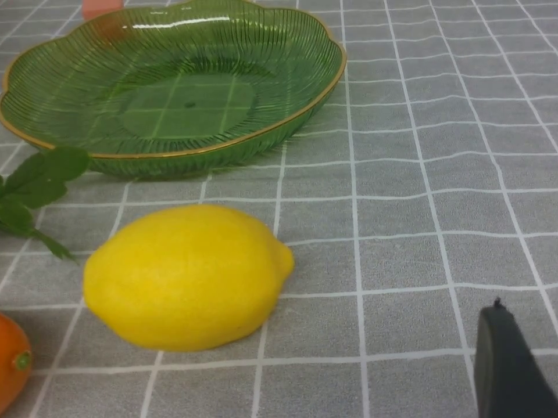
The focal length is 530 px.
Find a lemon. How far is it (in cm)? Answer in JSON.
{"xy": [185, 276], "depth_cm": 21.6}
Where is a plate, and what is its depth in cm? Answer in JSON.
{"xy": [174, 87], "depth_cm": 43.8}
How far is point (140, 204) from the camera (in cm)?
32.8
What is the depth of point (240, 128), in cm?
39.1
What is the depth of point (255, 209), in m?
0.32
